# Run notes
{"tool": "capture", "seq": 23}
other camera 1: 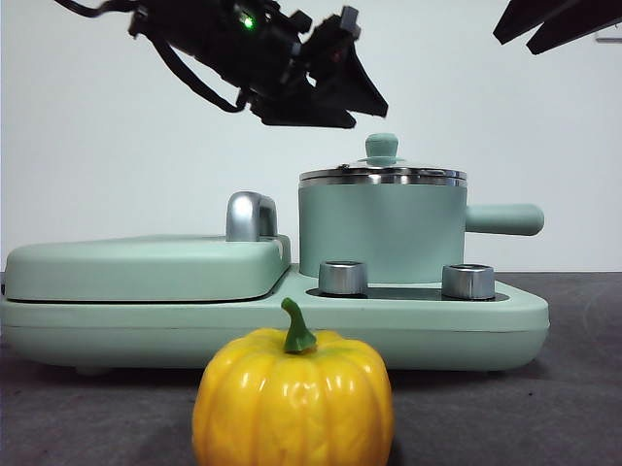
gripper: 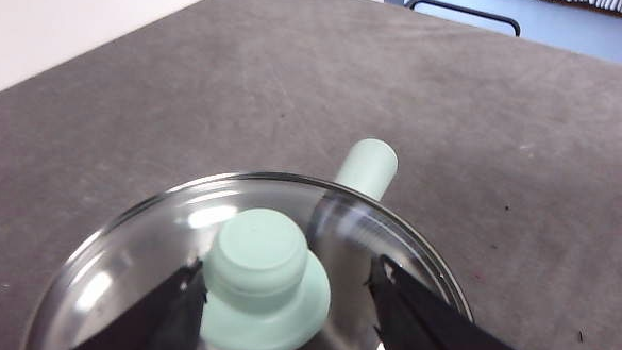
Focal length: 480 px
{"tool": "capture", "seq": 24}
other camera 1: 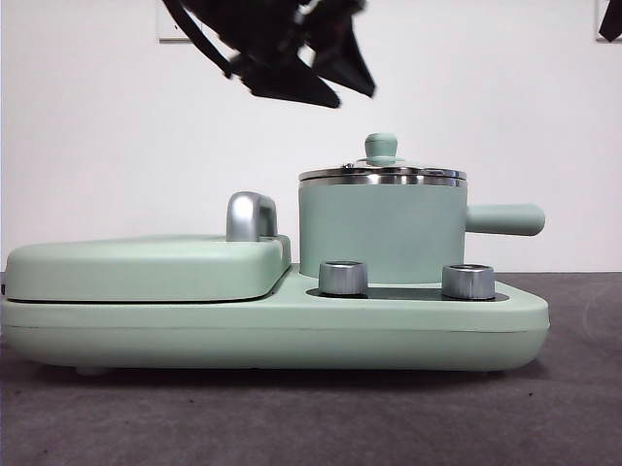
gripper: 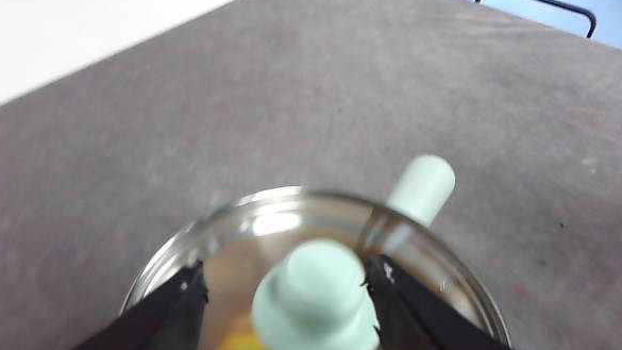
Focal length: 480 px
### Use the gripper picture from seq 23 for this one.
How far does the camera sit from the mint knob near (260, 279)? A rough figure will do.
Around 15 centimetres.

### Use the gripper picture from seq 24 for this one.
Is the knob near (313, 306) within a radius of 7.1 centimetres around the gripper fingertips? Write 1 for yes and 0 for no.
1

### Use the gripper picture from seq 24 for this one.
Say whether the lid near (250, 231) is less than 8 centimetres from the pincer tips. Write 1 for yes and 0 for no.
0

